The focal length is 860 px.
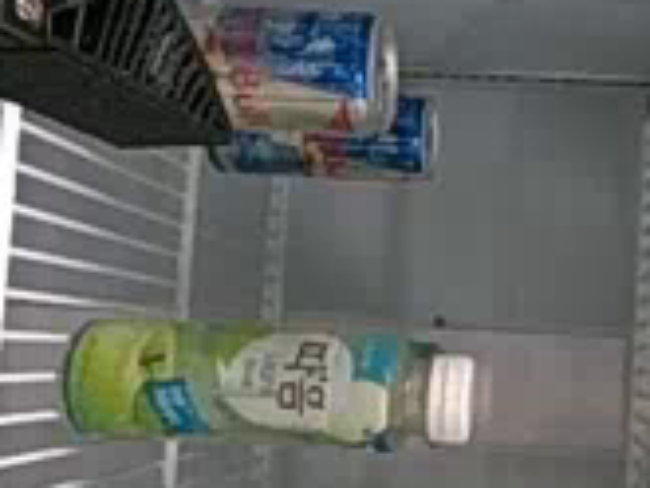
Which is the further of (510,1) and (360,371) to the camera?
(510,1)

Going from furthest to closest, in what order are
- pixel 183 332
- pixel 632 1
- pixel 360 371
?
1. pixel 632 1
2. pixel 183 332
3. pixel 360 371

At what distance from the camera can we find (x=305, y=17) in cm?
38.8

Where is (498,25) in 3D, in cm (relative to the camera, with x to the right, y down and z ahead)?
(11.1, -14.0, 54.8)

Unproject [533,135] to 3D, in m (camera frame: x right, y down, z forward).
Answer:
(0.161, -0.085, 0.654)

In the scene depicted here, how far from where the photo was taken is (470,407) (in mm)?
375

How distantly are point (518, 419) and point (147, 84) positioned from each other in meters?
0.507

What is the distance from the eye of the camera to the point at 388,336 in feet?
1.281

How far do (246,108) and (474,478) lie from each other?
14.33 inches

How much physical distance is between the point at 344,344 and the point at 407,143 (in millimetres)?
159

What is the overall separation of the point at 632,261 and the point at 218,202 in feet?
1.000

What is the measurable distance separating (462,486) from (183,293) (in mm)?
263

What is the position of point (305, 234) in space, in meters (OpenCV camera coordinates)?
(-0.012, -0.007, 0.696)

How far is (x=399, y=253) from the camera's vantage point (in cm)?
67.6

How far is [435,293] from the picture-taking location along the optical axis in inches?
26.19

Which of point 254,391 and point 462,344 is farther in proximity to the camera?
point 462,344

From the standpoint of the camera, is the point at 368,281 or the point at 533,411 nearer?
the point at 533,411

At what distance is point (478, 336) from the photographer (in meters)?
0.639

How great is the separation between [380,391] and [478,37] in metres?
0.297

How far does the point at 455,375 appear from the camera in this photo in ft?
1.228

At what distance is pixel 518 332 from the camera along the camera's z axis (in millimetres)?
634

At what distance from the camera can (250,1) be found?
56.1cm

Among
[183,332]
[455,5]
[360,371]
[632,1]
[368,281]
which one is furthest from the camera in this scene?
[368,281]
